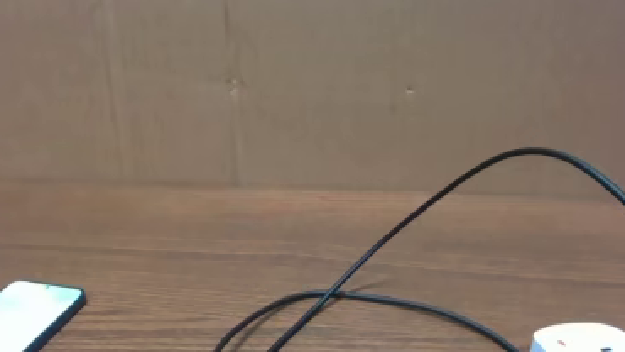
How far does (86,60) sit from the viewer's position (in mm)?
630

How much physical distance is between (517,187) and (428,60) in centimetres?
17.2

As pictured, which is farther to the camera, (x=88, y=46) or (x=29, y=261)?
(x=88, y=46)

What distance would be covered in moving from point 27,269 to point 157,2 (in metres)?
0.313

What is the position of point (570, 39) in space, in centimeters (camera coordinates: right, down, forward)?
(25.2, -13.3, 56.5)

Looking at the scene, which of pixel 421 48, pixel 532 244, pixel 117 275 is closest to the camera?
pixel 117 275

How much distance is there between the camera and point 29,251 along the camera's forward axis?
1.692 feet

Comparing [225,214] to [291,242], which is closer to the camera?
[291,242]

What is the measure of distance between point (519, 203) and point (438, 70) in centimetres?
16.6

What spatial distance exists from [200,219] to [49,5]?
303 mm

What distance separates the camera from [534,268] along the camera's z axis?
0.480 meters

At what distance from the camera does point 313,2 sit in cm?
58.1

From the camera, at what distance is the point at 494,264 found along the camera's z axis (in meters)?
0.486

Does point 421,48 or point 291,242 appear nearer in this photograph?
point 291,242

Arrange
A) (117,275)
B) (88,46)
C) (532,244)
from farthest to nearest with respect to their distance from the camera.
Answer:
(88,46) > (532,244) > (117,275)

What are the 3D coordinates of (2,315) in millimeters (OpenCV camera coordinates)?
(-243, 109, 405)

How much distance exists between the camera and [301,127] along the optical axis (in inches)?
24.71

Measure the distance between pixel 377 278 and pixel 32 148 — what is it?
0.480 m

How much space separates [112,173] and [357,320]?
0.405 m

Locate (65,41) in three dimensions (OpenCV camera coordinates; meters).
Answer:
(-0.289, -0.157, 0.626)

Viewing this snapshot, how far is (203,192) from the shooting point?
0.642 metres

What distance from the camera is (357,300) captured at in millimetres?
438

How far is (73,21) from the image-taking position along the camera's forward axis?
24.25 inches
